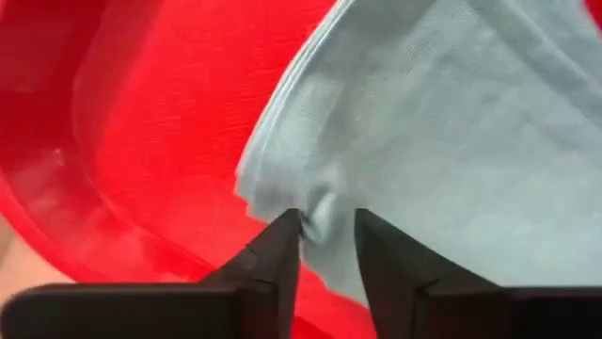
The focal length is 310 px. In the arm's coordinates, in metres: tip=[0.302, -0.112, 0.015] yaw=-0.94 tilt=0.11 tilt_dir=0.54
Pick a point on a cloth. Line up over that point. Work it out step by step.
Cloth: pixel (327, 221)
Spot straight below the gripper: (330, 219)
Error right in the picture ≈ -0.001 m
Error up in the picture ≈ -0.001 m
Picture right, in the arm's axes = (cos(yaw), sin(yaw)) = (cos(-0.94), sin(-0.94)) = (0.590, -0.808)
Picture up, in the arm's axes = (-sin(yaw), cos(yaw)) = (0.808, 0.590)
Move = error right * picture right + error up * picture up = -0.001 * (0.590, -0.808) + (-0.001) * (0.808, 0.590) = (-0.001, 0.000) m
Target = tip + move = (0.302, -0.112) + (-0.001, 0.000) = (0.301, -0.112) m
Distance to move = sqrt((-0.001)^2 + 0.000^2) = 0.001 m
Lined up already (within 0.02 m)? 0.001 < 0.02, so yes
